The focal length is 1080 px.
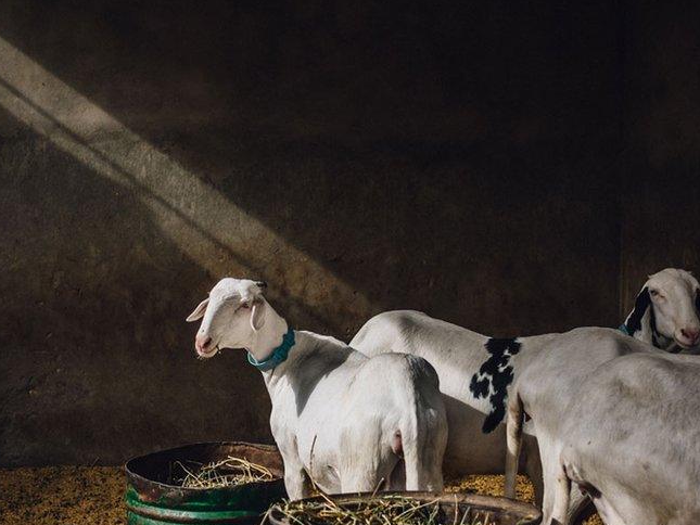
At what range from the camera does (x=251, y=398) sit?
349 inches

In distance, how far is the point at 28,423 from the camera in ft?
29.2

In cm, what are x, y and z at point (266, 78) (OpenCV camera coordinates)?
(-69, -152, 901)

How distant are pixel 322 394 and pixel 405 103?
4.32 metres

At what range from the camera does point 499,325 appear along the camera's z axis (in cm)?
902

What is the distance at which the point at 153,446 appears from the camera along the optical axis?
891 centimetres

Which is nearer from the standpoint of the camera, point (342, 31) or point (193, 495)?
point (193, 495)

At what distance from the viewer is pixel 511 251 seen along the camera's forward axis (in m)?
9.03

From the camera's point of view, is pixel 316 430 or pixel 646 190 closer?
pixel 316 430

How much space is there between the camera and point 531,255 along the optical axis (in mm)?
9056

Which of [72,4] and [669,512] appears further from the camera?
[72,4]

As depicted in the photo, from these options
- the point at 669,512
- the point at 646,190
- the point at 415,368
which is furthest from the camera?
the point at 646,190

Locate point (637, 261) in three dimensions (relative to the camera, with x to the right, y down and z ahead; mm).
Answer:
(2387, -6, 8843)

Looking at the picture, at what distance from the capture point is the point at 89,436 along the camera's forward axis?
8902mm

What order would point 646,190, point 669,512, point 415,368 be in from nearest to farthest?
1. point 669,512
2. point 415,368
3. point 646,190

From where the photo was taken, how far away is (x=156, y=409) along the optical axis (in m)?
8.91

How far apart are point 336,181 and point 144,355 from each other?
84.1 inches

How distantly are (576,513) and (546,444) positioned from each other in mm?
312

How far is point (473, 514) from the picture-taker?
3852 millimetres

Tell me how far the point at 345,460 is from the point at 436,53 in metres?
5.09

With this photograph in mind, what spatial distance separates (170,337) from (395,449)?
4589mm

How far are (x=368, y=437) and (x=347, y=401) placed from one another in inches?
11.2

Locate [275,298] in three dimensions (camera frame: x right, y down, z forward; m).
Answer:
(-0.62, 0.30, 8.90)
